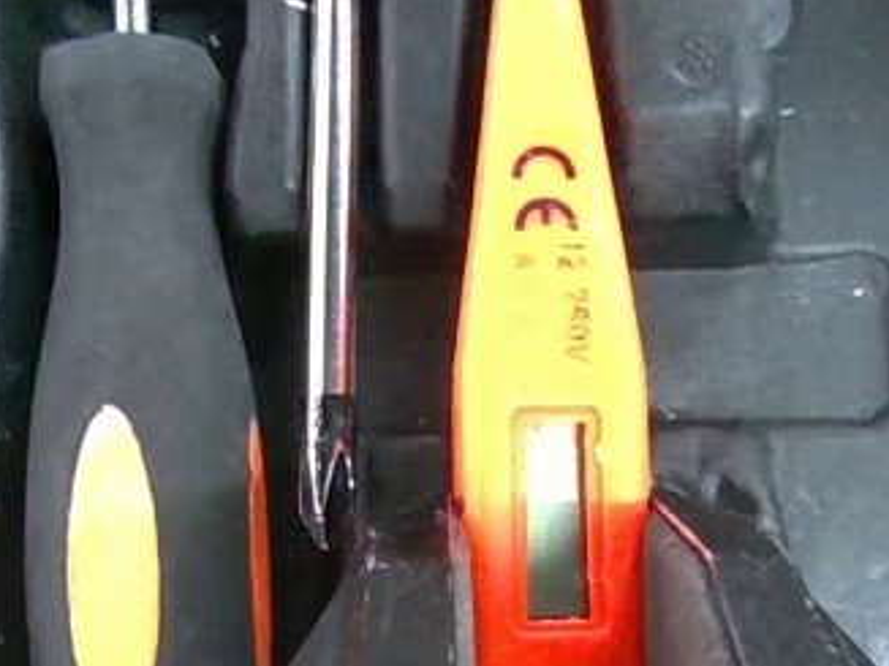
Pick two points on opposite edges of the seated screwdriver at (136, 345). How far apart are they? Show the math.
Physical size ≈ 1.9 cm
Edge pixels: (44, 345), (243, 345)
Apparent size = 243 − 44 = 199 px
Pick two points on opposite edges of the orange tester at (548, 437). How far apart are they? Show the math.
Physical size ≈ 1.7 cm
Edge pixels: (456, 440), (649, 434)
Apparent size = √((649 − 456)² + (440 − 434)²) = 193 px
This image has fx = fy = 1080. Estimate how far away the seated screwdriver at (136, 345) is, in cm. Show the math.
Distance = focal length × physical size / apparent size = 1080 × 1.9 / 199 = 10.3 cm
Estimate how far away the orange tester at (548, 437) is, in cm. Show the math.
Distance = focal length × physical size / apparent size = 1080 × 1.7 / 193 = 9.5 cm
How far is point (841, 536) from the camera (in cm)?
11.6
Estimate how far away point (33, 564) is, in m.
0.103
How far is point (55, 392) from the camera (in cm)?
10.2
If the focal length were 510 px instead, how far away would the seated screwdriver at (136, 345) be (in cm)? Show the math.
Distance = focal length × physical size / apparent size = 510 × 1.9 / 199 = 4.9 cm
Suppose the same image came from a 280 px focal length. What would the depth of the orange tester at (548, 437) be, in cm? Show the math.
Distance = focal length × physical size / apparent size = 280 × 1.7 / 193 = 2.5 cm
